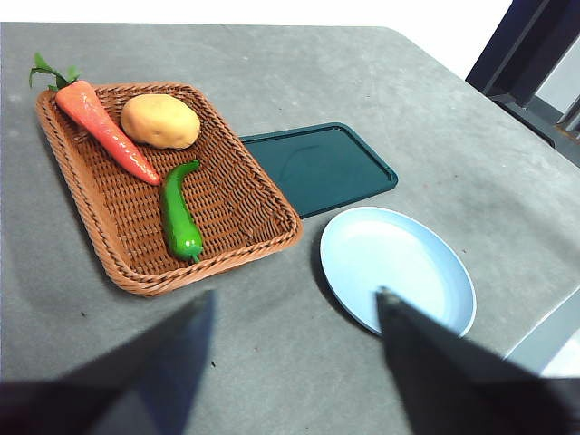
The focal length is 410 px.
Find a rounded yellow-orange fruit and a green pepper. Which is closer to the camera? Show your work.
Rounded yellow-orange fruit: at (158, 120), depth: about 48.3 cm
Green pepper: at (184, 239), depth: about 39.9 cm
Comparison: 39.9 < 48.3
Closer: green pepper
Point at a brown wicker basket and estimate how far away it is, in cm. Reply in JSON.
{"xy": [246, 221], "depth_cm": 47.4}
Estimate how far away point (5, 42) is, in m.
0.600
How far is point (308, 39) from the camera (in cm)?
94.0
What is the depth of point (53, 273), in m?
0.386
